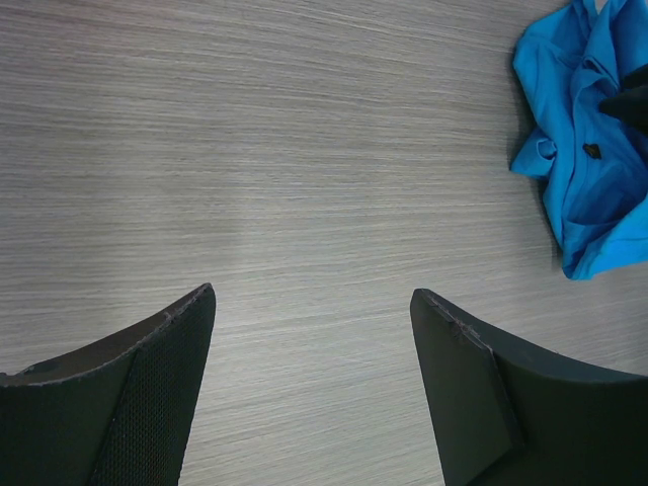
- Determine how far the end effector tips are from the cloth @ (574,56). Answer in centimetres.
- Around 44.5 centimetres.
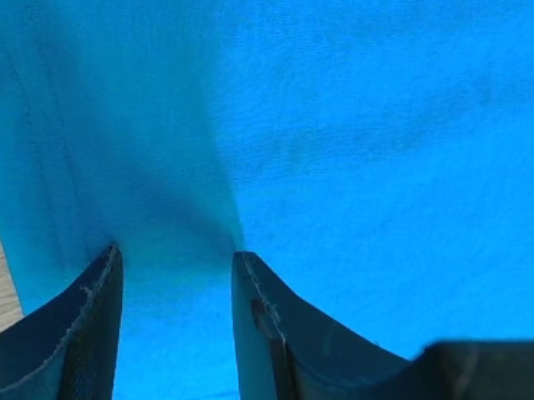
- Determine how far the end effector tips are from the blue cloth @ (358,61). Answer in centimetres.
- Around 6.6 centimetres.
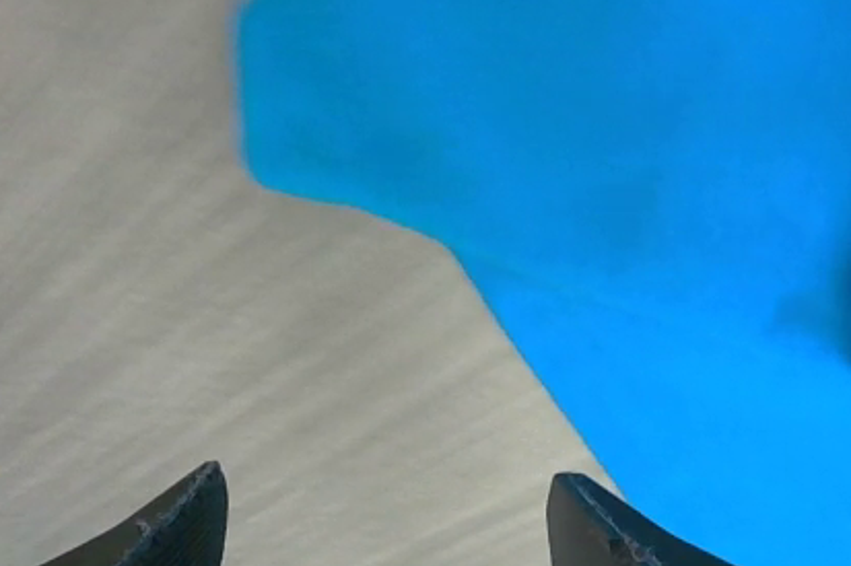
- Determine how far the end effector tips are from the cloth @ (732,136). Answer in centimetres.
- Around 12.1 centimetres.
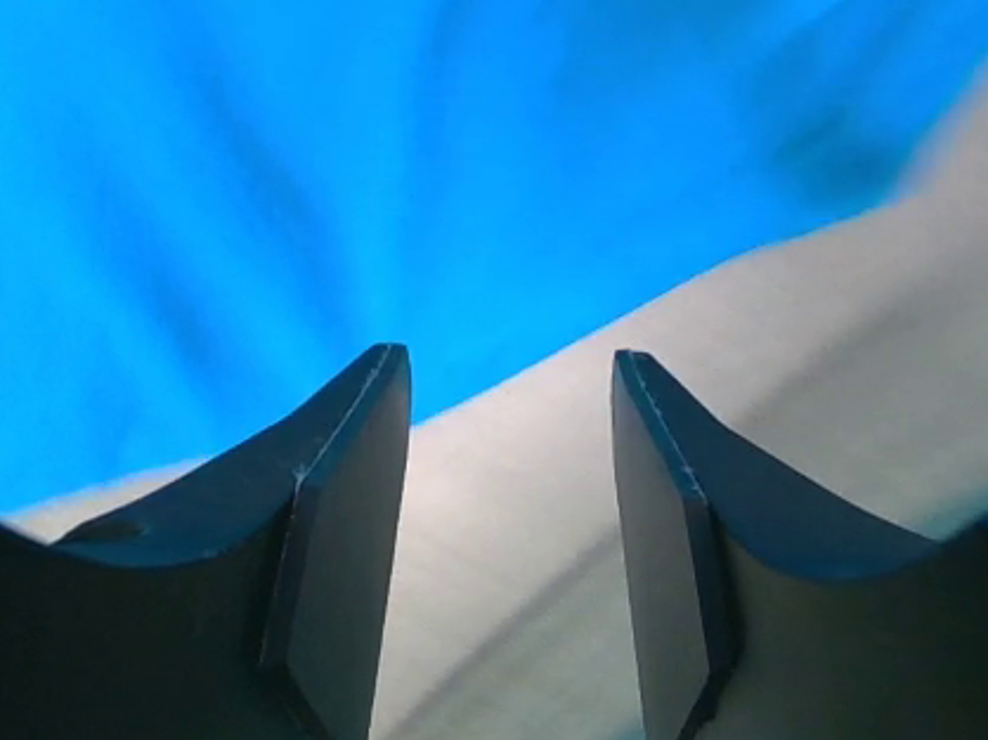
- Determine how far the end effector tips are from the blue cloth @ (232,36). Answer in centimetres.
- Around 9.8 centimetres.
